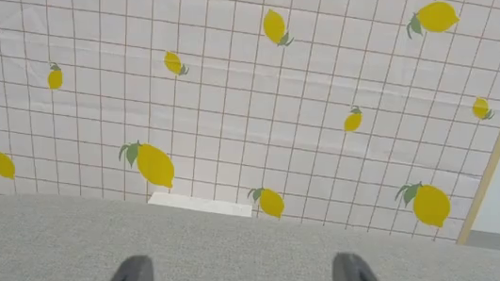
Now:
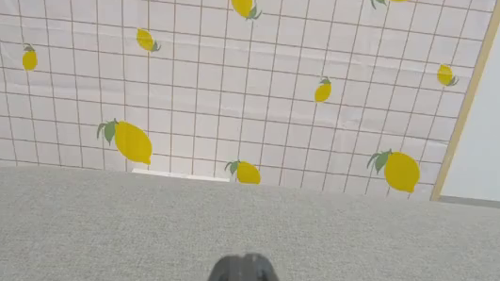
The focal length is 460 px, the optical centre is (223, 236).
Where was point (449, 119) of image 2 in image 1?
[483, 153]
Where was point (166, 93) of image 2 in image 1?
[191, 117]
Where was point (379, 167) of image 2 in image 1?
[407, 199]
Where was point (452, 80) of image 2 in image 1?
[488, 114]
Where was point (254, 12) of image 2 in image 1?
[286, 39]
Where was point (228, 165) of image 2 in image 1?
[251, 192]
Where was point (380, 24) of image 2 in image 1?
[416, 55]
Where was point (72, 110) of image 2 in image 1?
[96, 131]
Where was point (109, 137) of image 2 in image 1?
[131, 159]
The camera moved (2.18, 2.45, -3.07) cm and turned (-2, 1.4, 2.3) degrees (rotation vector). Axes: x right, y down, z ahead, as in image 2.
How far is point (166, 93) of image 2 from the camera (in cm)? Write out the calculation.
Match in image 1: (191, 117)
Lens distortion: small
Corrected for the turn = (191, 117) rotated by (2, -1.4, -2.3) degrees = (174, 101)
Disparity in x = 174 - 166 = 8 px, too small to triangulate
Estimated depth ≈ 92.9 cm
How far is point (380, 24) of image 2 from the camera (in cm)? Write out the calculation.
Match in image 1: (416, 55)
Lens distortion: small
Corrected for the turn = (416, 55) rotated by (2, -1.4, -2.3) degrees = (398, 31)
Disparity in x = 398 - 380 = 18 px
Pixels from centre = 398 - 223 = 175 px
Depth = (focal length * move right - pixels from centre * move ahead) / disparity = (460 * 2.18 - 175 * (-3.07)) / 18 = (1002.8 - (-537.25)) / 18 = 1540.05 / 18 = 85.6 cm
